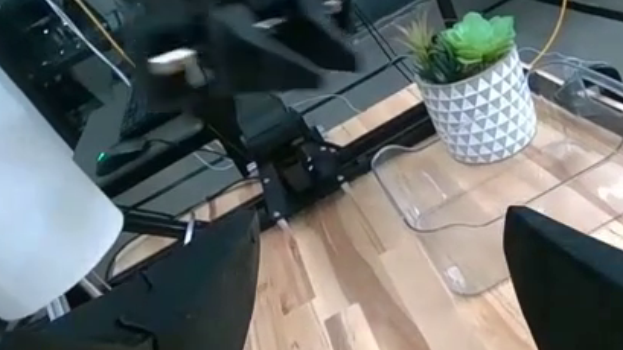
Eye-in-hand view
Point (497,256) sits 0.5m from the camera.
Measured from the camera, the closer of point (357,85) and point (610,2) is point (610,2).
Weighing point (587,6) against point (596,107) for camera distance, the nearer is point (596,107).
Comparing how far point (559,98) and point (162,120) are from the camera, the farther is point (162,120).
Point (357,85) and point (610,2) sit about 1.6m from each other.
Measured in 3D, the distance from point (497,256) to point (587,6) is 2.9m.
